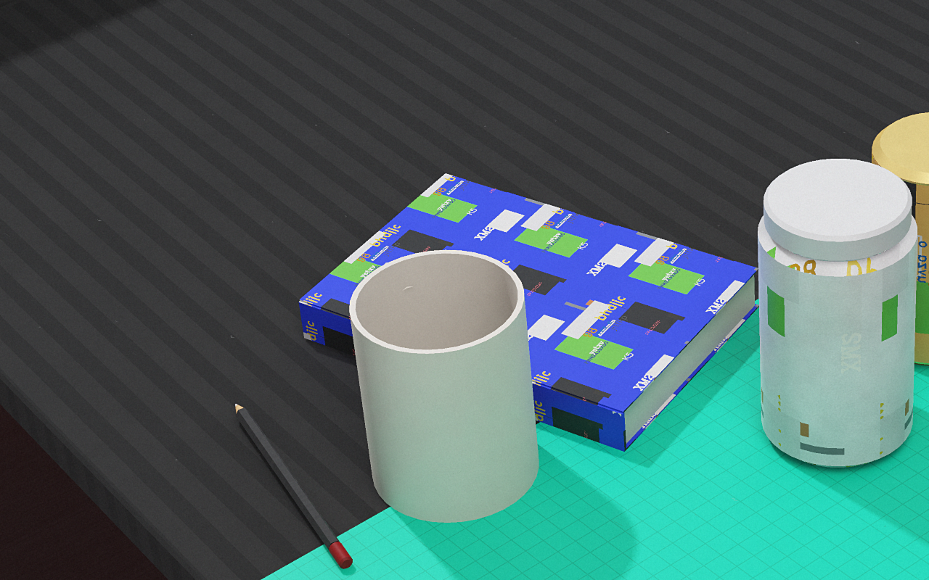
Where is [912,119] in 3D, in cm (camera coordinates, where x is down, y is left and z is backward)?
(-8.8, -23.2, -128.5)

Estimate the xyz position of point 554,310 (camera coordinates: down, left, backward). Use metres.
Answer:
(0.011, -0.048, -1.339)

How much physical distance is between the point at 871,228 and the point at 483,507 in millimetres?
239

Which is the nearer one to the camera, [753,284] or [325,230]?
[753,284]

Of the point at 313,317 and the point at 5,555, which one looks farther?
the point at 5,555

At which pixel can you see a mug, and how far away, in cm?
(448, 399), 119.8 cm

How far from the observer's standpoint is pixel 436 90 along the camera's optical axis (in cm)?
158.9

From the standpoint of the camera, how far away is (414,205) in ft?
4.703

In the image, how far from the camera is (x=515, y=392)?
1.219m

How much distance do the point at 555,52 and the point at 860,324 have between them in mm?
474

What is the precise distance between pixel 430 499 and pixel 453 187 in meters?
0.266

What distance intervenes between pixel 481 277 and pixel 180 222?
30.1cm

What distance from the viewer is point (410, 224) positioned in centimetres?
141.8

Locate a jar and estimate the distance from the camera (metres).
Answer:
(837,312), 1.189 metres

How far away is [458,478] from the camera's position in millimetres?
1227

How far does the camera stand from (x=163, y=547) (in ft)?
4.113

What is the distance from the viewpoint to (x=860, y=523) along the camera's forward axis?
121.8 cm

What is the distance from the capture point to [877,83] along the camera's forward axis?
1.551 meters

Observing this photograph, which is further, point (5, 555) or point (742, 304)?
point (5, 555)
